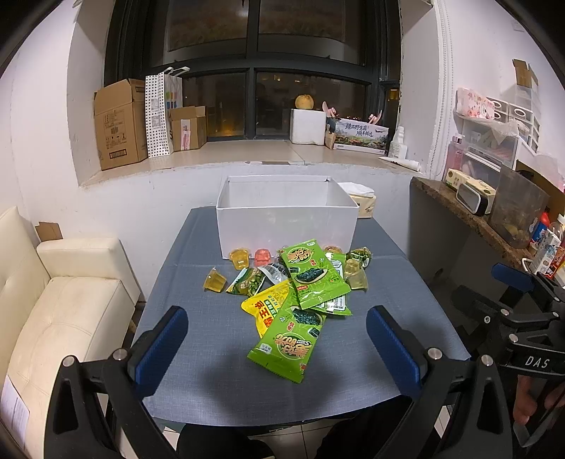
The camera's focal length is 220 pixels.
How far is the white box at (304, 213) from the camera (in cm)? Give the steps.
Real size ≈ 28.0 cm
Edges: (217, 218), (358, 211)
Apparent size = sqrt((358 - 217)^2 + (218 - 211)^2) = 141 px
Distance = focal length * real size / apparent size = 220 * 28.0 / 141 = 43.7 cm
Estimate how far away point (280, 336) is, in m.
0.29
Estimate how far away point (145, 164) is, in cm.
71.6
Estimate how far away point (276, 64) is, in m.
0.85
